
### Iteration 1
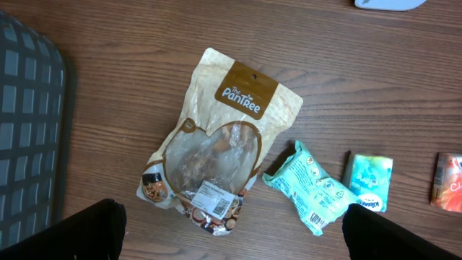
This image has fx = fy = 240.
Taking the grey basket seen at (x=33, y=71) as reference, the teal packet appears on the right side in the photo.
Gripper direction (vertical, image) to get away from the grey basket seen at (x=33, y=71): down.
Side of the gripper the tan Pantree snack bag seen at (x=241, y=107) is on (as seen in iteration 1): right

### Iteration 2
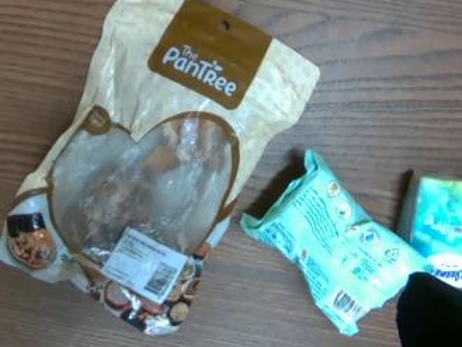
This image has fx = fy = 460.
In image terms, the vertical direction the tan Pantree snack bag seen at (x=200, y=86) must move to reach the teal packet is down.
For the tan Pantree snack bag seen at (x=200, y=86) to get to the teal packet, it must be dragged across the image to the right.
